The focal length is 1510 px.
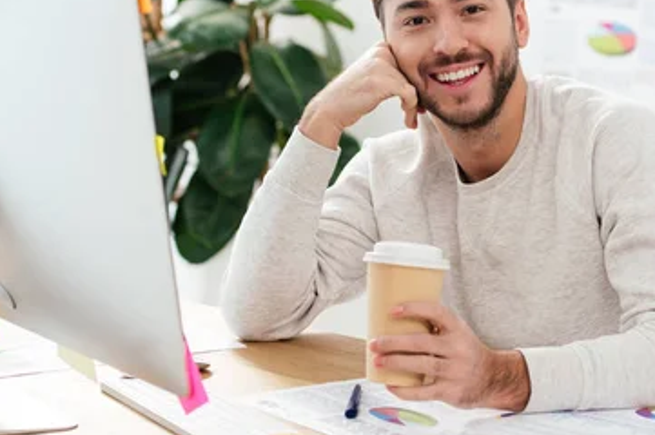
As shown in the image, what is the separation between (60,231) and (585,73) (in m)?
2.35

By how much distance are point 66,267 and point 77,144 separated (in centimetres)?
16

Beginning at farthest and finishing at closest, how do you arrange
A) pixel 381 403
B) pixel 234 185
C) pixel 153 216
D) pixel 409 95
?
pixel 234 185 → pixel 409 95 → pixel 381 403 → pixel 153 216

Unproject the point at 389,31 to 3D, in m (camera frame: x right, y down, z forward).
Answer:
(0.09, -0.28, 2.25)

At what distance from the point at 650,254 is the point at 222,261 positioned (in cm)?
260

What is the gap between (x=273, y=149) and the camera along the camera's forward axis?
4.07m

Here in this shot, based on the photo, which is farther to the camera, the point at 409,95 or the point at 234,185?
the point at 234,185

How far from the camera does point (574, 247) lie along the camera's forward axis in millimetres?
2100

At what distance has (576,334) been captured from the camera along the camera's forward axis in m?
2.11

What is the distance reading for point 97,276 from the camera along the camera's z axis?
4.67ft

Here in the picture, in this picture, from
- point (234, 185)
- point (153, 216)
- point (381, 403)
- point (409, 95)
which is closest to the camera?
point (153, 216)

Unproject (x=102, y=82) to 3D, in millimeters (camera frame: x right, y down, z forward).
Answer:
(-191, -115, 1297)

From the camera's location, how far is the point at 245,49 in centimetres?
401

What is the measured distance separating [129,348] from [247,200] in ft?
8.29

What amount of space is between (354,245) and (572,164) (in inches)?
14.2

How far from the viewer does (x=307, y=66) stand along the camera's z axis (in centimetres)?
383

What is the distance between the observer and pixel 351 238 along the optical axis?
227 cm

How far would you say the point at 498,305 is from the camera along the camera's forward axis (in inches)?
84.8

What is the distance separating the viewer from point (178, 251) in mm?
4051

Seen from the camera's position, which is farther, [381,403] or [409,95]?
[409,95]

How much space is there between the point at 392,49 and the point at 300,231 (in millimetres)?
317

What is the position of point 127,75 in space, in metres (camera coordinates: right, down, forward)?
(-0.17, -0.12, 1.27)

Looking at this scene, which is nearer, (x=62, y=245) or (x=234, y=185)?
(x=62, y=245)
